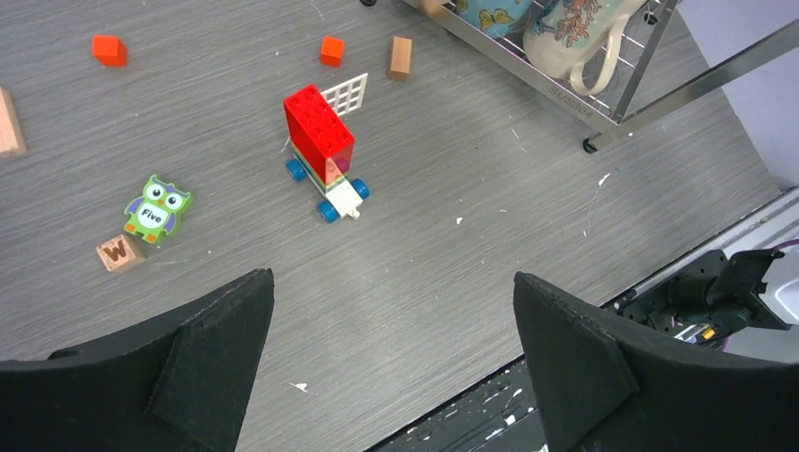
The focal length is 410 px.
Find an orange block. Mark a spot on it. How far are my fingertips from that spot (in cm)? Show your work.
Where the fingertips would meet: pixel (392, 277), depth ~ 14.9 cm
Orange block: pixel (109, 51), depth ~ 46.5 cm
Forward = object depth - fingertip depth = 46.5 - 14.9 = 31.6 cm
Right of the fingertips ~ -33.2 cm
Down from the fingertips ~ -22.3 cm
Straight-line distance = sqrt(forward**2 + right**2 + down**2) = sqrt(31.6**2 + (-33.2)**2 + (-22.3)**2) = 51.0 cm
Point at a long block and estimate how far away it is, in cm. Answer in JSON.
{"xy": [18, 146], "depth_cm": 44.3}
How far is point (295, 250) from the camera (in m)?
0.49
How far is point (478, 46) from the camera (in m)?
0.53
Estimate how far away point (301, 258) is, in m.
0.49
